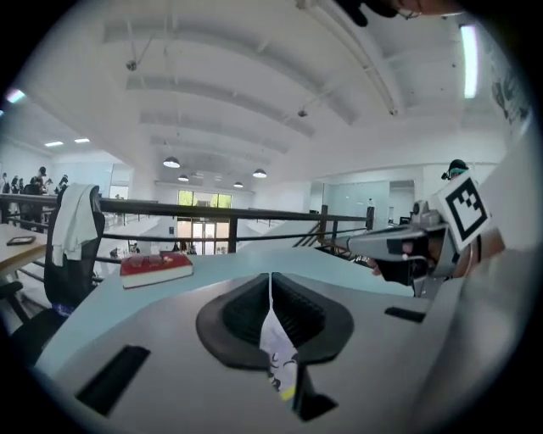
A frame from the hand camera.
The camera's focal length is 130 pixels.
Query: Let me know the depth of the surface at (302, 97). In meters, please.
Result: approximately 2.428 m
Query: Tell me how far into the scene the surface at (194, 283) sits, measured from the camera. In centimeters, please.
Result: approximately 38.7 cm
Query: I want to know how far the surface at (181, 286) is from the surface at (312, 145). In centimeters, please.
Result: approximately 507.8 cm
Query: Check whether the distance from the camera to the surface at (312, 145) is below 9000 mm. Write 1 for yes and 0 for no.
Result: 1
